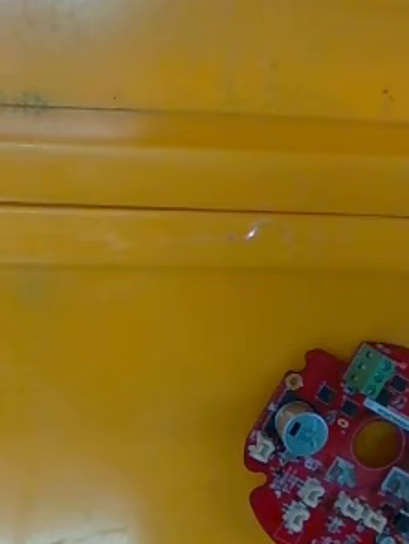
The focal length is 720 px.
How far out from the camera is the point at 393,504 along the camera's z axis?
269mm

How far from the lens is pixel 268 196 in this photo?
0.183m

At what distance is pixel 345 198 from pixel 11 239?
3.33 inches

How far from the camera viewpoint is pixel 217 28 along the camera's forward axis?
23.4cm

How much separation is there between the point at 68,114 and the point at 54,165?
2.50 inches

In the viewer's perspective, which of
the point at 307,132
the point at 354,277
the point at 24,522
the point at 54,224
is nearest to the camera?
the point at 54,224

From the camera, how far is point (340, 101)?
24.1 centimetres

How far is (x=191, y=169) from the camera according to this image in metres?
0.181

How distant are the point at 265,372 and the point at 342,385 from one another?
2.9 cm

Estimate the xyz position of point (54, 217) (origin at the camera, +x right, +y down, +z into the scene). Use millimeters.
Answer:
(-37, -13, 183)

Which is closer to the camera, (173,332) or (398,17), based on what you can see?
(398,17)

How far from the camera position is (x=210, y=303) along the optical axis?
0.256m

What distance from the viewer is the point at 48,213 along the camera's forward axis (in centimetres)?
18.2

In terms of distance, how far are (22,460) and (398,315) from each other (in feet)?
0.494

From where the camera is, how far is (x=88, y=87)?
23.7 cm

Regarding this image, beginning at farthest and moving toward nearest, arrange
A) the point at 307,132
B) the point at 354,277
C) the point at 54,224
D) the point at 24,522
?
the point at 24,522 > the point at 354,277 > the point at 307,132 > the point at 54,224

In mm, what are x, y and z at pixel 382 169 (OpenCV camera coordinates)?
(45, -26, 182)

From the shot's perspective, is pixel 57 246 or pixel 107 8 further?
pixel 107 8

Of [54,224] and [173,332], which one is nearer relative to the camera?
[54,224]

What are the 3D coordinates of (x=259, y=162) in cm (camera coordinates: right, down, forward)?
(1.4, -2.7, 18.1)

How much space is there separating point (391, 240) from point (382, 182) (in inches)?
0.61

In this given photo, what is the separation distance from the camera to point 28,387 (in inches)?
10.32
